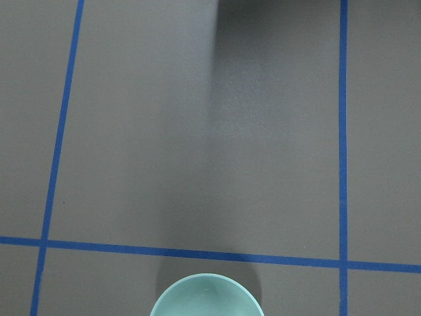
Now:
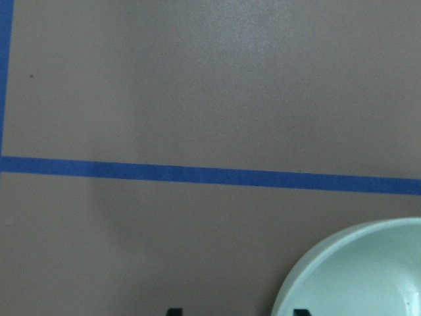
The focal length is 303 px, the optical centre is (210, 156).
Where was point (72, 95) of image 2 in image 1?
[81, 211]
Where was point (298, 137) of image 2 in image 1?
[183, 232]
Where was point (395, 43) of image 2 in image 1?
[229, 187]
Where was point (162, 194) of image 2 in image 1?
[119, 259]
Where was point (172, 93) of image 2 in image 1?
[126, 210]
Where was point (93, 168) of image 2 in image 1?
[88, 246]
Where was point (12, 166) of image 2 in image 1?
[52, 244]
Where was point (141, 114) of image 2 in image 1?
[111, 220]
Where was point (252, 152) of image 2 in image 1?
[162, 239]
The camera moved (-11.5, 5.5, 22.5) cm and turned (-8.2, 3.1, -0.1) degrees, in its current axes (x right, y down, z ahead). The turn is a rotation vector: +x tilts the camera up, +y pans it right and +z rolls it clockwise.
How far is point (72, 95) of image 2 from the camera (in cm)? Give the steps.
In image 1: (81, 211)
Lens distortion: small
Without the rotation = (81, 211) rotated by (8.2, -3.1, 0.1) degrees = (63, 168)
Disparity in y = 168 - 95 = 73 px
Pixels from centre = 168 - 156 = 12 px
Depth = (focal length · move down - pixels from centre · move ahead) / disparity = (303 · 5.5 - 12 · 22.5) / 73 = (1666.5 - 270) / 73 = 1396.5 / 73 = 19.1 cm
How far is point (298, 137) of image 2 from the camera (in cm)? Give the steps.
In image 1: (183, 232)
Lens distortion: small
Without the rotation = (183, 232) rotated by (8.2, -3.1, 0.1) degrees = (167, 187)
Disparity in x = 167 - 298 = -131 px
Pixels from centre = 167 - 210 = -43 px
Depth = (focal length · move right - pixels from centre · move ahead) / disparity = (303 · (-11.5) - (-43) · 22.5) / (-131) = (-3484.5 - (-967.5)) / (-131) = -2517 / (-131) = 19.2 cm
